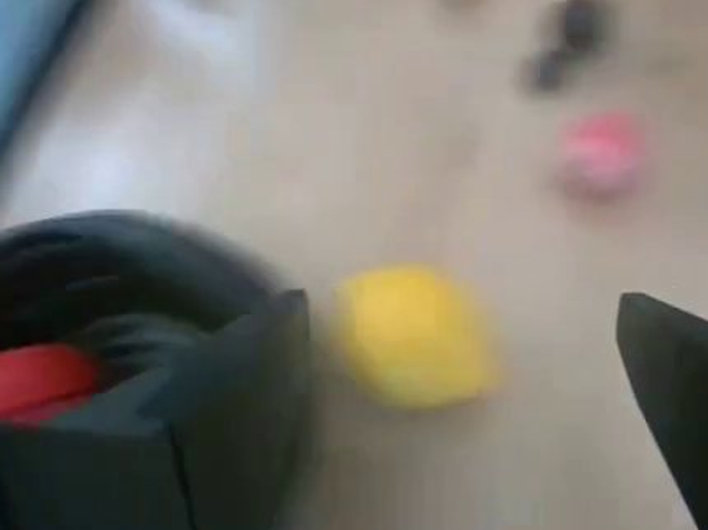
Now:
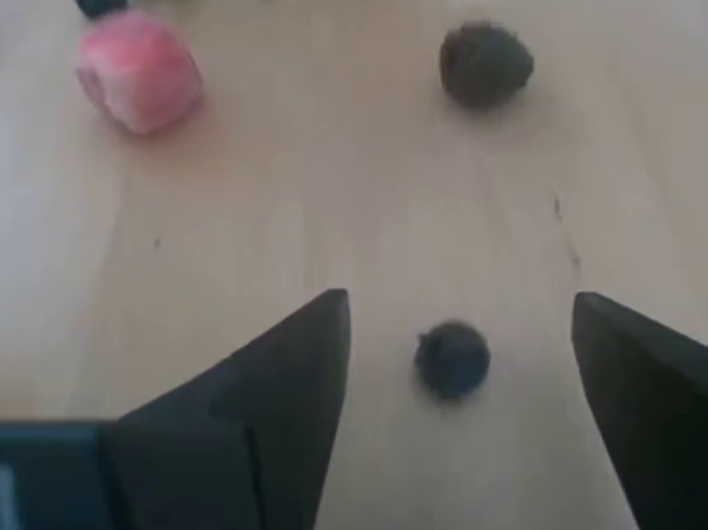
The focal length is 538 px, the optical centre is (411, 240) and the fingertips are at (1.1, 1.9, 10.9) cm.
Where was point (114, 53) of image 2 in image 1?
[601, 146]
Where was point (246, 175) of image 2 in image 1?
[676, 238]
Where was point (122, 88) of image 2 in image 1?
[605, 170]
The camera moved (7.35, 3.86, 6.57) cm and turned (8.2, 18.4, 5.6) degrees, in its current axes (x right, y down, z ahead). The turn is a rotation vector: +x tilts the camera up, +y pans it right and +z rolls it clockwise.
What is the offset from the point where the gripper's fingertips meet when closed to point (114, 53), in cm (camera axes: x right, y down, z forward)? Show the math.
Same point in image 1: (601, 146)
Lens distortion: small
Without the rotation = (601, 146) rotated by (-8.2, -18.4, -5.6) degrees = (414, 219)
Disparity in x = 414 - 114 = 300 px
Pixels from centre = 414 - 411 = 3 px
Depth = (focal length * move right - pixels from centre * move ahead) / disparity = (538 * 7.35 - 3 * 6.57) / 300 = (3954.3 - 19.71) / 300 = 3934.59 / 300 = 13.1 cm
Right of the camera = (x - centre x) * depth / focal length = (114 - 411) * 13.1 / 538 = -7.2 cm
Down from the camera = (y - centre y) * depth / focal length = (53 - 240) * 13.1 / 538 = -4.6 cm
Offset = (right, down, depth) - fingertips = (-7.2, -4.6, 13.1) - (1.1, 1.9, 10.9) = (-8.3, -6.5, 2.2) cm
Between the fingers? no
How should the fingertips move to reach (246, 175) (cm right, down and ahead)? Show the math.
Same point in image 1: (676, 238)
Lens distortion: small
Without the rotation = (676, 238) rotated by (-8.2, -18.4, -5.6) degrees = (488, 297)
Disparity in x = 488 - 246 = 242 px
Pixels from centre = 488 - 411 = 77 px
Depth = (focal length * move right - pixels from centre * move ahead) / disparity = (538 * 7.35 - 77 * 6.57) / 242 = (3954.3 - 505.89) / 242 = 3448.41 / 242 = 14.2 cm
Right of the camera = (x - centre x) * depth / focal length = (246 - 411) * 14.2 / 538 = -4.4 cm
Down from the camera = (y - centre y) * depth / focal length = (175 - 240) * 14.2 / 538 = -1.7 cm
Offset = (right, down, depth) - fingertips = (-4.4, -1.7, 14.2) - (1.1, 1.9, 10.9) = (-5.5, -3.6, 3.3) cm
Between the fingers? no
